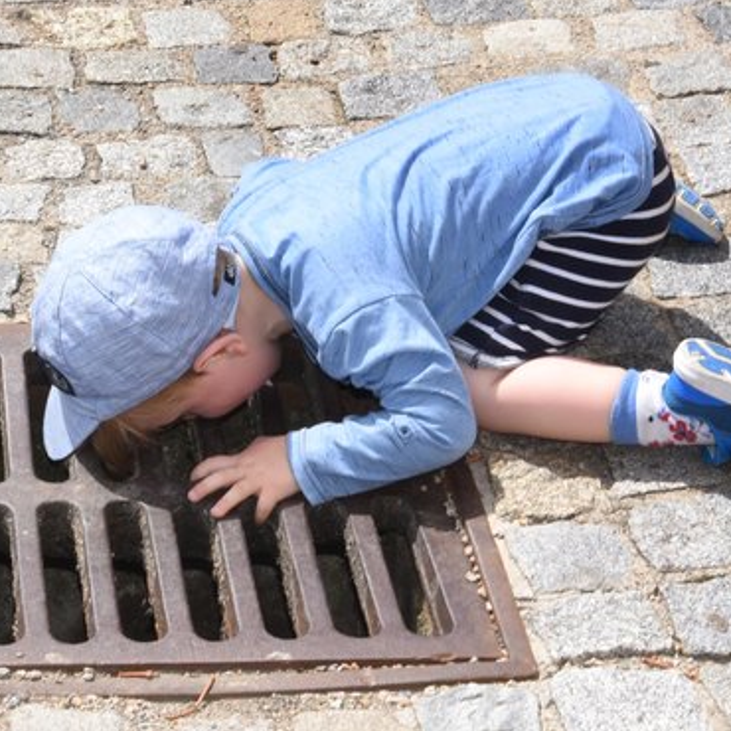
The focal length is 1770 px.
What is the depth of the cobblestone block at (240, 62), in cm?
412.5
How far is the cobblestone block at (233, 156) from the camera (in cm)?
385.2
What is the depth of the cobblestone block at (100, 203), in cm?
367.4
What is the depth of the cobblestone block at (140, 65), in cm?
408.6
